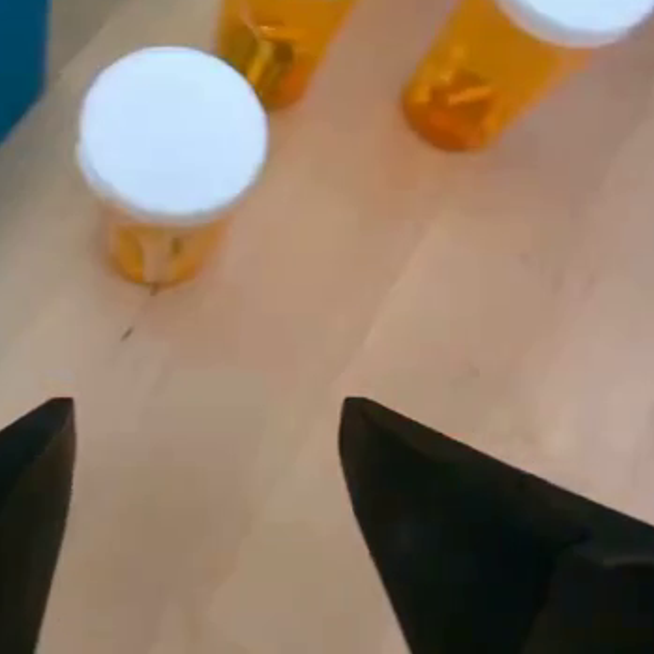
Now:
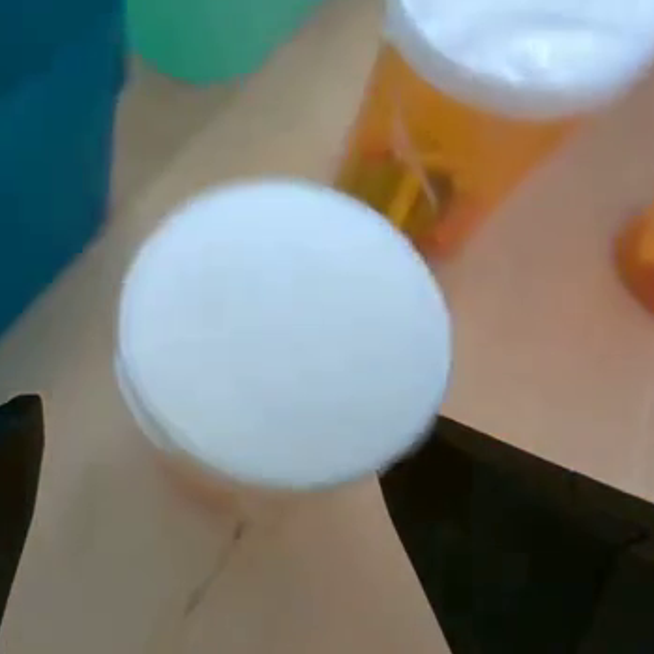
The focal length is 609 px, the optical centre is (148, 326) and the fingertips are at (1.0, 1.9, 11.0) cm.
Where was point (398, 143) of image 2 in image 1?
[246, 19]
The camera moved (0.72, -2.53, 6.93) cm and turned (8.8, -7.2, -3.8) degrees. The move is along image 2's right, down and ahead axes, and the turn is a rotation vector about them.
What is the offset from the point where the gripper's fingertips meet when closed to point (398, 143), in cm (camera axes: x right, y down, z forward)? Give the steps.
Same point in image 1: (246, 19)
Lens distortion: small
Corrected for the turn = (246, 19) rotated by (-8.8, 7.2, 3.8) degrees = (335, 131)
Parallax in x = 335 - 398 = -63 px
Pixels from centre = 335 - 148 = 187 px
Depth = (focal length · move right - pixels from centre · move ahead) / parallax = (609 · 0.72 - 187 · 6.93) / (-63) = (438.48 - 1295.91) / (-63) = -857.43 / (-63) = 13.6 cm
Right of the camera = (x - centre x) · depth / focal length = (398 - 148) · 13.6 / 609 = 5.6 cm
Down from the camera = (y - centre y) · depth / focal length = (143 - 326) · 13.6 / 609 = -4.1 cm
Offset = (right, down, depth) - fingertips = (5.6, -4.1, 13.6) - (1.0, 1.9, 11.0) = (4.6, -6.0, 2.6) cm
Between the fingers? no
